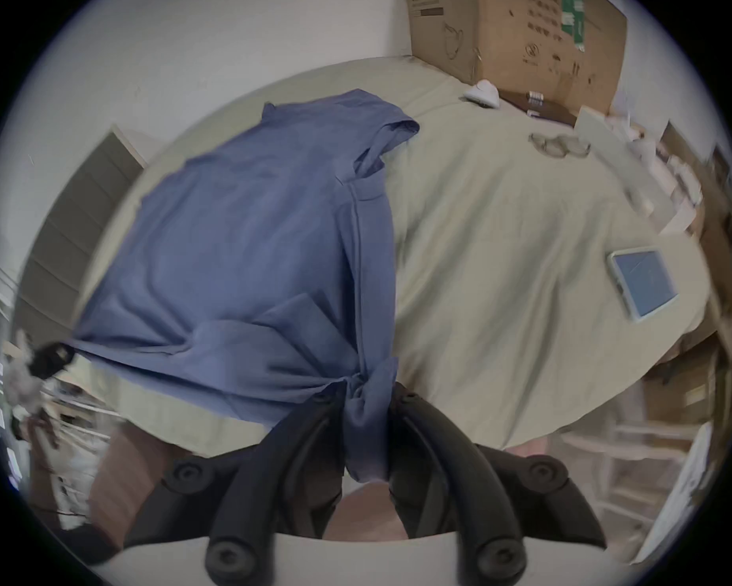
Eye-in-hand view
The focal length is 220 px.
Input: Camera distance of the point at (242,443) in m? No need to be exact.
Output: 0.13 m.
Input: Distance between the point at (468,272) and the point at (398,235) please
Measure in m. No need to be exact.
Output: 0.06 m.
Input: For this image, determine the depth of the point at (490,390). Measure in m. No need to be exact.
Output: 0.12 m.
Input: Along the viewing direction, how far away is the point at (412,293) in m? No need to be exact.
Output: 0.15 m.
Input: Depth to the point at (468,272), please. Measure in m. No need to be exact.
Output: 0.15 m.
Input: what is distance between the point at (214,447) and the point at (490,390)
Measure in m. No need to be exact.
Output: 0.22 m.
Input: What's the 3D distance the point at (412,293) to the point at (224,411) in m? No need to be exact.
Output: 0.17 m.
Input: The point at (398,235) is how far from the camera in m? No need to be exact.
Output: 0.18 m.
